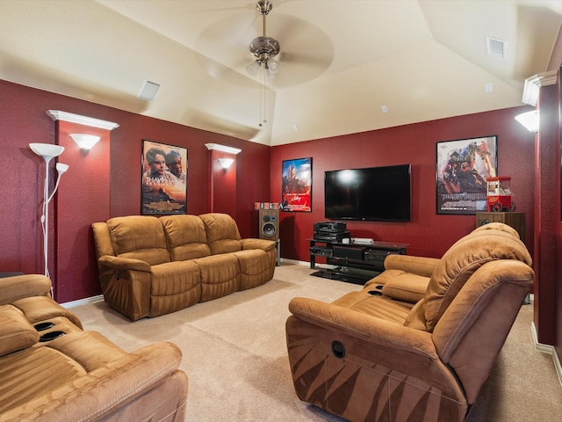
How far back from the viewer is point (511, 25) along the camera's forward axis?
2.41 metres

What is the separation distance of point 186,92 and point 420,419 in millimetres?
4619

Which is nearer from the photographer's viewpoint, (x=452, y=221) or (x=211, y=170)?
(x=452, y=221)

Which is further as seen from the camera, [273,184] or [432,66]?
[273,184]

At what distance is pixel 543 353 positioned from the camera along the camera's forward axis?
240 cm

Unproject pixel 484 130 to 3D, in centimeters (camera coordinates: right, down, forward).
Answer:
(296, -117, 414)

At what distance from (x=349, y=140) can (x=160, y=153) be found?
11.2ft

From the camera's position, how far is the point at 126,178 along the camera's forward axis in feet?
13.6

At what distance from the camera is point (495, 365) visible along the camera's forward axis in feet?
7.28

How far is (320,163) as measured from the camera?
5.86 meters

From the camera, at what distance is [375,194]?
16.4 feet

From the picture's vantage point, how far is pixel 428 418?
127 cm

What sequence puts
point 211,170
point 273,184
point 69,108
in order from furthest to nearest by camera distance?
1. point 273,184
2. point 211,170
3. point 69,108

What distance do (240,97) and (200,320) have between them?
366 centimetres

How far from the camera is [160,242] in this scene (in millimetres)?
3904

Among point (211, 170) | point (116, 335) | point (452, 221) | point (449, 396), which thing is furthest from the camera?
point (211, 170)

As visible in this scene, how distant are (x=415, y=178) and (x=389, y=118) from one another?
1.12 meters

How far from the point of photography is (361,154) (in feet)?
17.5

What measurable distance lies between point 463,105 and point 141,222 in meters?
4.85

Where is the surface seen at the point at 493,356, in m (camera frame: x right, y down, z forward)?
(0.89, 0.61, 1.19)

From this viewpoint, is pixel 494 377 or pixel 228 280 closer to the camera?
pixel 494 377

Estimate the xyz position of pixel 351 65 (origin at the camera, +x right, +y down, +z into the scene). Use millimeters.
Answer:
(1026, -2110, 4129)

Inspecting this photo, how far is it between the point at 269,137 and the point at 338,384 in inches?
216
